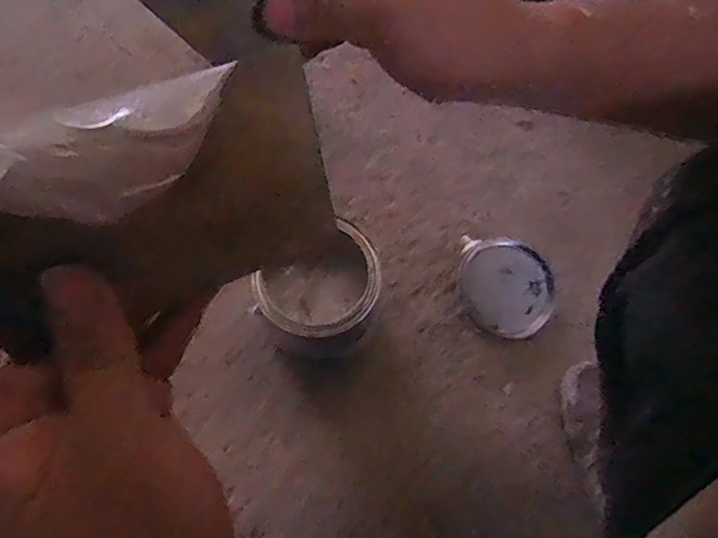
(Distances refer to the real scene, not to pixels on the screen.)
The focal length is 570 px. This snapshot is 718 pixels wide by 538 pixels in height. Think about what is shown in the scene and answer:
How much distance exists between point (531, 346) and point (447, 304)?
13.2cm

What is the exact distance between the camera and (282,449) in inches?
29.89

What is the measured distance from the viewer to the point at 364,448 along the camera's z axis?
785 millimetres

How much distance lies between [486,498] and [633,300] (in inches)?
16.83

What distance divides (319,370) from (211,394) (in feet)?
0.508

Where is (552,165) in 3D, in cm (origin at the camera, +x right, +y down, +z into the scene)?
(28.7, -15.6, 87.0)

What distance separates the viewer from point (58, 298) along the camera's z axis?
0.172 meters

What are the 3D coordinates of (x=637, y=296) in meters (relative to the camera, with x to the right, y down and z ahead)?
(0.209, 0.020, 0.443)

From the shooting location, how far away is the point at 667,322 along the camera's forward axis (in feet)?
1.432

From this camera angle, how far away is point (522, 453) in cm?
78.7

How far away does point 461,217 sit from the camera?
89.1cm

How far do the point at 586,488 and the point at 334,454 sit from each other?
0.329 meters

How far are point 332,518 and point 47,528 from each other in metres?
0.627

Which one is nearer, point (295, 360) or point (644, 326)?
point (644, 326)

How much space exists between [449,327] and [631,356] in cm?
37.4

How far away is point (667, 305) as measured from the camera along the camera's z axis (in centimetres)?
43.1

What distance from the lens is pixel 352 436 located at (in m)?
0.788

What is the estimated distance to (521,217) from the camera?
0.892 meters

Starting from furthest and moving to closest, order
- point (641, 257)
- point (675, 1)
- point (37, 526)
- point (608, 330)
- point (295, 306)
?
point (295, 306), point (608, 330), point (641, 257), point (675, 1), point (37, 526)

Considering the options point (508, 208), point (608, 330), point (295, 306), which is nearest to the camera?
point (608, 330)

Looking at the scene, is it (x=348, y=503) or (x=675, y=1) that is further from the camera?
(x=348, y=503)

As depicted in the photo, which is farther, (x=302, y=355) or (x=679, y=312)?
(x=302, y=355)

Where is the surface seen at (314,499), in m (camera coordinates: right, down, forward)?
(-0.059, 0.303, 0.743)
